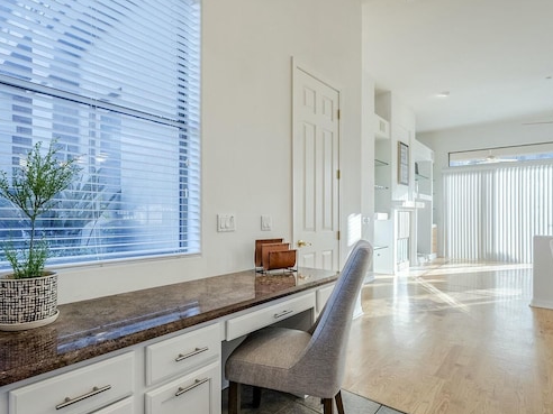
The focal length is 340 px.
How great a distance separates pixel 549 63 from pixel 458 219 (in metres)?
4.35

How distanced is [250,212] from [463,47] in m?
4.26

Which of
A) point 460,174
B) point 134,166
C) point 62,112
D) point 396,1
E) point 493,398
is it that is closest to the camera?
point 62,112

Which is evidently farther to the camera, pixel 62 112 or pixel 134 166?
pixel 134 166

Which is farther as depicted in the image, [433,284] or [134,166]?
[433,284]

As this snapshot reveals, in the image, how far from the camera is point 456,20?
4.15 meters

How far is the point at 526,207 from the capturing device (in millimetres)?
8093

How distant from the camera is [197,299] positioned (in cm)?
152

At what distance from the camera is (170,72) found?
186cm

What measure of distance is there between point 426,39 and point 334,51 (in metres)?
1.99

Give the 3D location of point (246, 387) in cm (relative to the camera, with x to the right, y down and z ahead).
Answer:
(-20, 119, 222)

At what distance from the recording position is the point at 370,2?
3801 millimetres

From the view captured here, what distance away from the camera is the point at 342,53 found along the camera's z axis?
11.4 feet

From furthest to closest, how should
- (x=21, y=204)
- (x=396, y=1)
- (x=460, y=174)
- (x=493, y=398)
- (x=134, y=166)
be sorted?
(x=460, y=174)
(x=396, y=1)
(x=493, y=398)
(x=134, y=166)
(x=21, y=204)

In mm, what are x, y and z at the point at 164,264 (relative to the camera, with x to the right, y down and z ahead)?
(-596, 304, 1760)

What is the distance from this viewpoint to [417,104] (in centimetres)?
717

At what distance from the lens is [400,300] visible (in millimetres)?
4579

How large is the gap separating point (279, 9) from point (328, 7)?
0.85 m

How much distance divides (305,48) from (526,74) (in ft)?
15.3

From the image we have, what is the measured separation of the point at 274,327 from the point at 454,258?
26.2 ft

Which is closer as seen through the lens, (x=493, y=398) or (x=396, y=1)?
(x=493, y=398)

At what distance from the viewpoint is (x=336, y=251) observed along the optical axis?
330cm

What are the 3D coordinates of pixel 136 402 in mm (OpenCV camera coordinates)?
(-463, 646, 1084)
